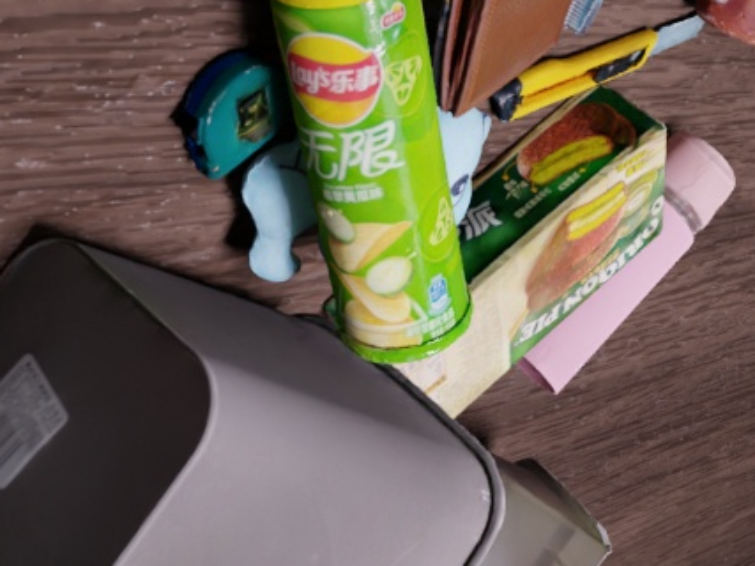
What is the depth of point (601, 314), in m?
1.09
